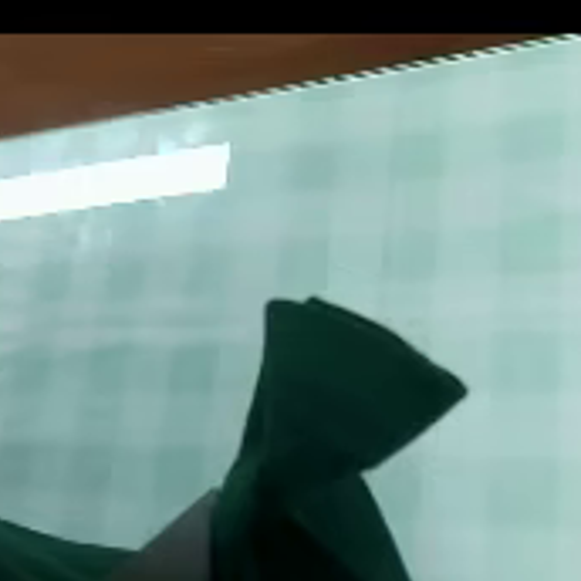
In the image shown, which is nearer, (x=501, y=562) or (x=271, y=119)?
(x=501, y=562)

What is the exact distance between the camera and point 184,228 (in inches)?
24.02

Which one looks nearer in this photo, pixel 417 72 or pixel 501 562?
pixel 501 562

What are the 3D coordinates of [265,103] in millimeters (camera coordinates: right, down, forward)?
(-21, -148, 632)

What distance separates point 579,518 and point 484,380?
9.7cm

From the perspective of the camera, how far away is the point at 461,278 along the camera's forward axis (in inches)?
20.64

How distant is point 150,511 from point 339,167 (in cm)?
28.5

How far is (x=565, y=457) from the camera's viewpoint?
0.445 metres

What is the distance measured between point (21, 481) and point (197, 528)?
1.517ft

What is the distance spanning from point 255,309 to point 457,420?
0.165m

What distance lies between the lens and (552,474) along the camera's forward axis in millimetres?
443

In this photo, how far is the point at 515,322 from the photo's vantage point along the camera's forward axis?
49.7 centimetres

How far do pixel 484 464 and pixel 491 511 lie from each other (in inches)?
1.11

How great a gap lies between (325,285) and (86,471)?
0.223 meters

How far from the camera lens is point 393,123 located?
58.3 centimetres

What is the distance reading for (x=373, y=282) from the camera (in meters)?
0.546

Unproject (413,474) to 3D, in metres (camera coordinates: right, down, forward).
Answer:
(0.075, 0.113, 0.474)

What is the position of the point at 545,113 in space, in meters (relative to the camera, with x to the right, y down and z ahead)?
(0.167, -0.116, 0.543)

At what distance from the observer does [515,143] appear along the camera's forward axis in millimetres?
543

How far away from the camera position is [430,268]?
0.536m
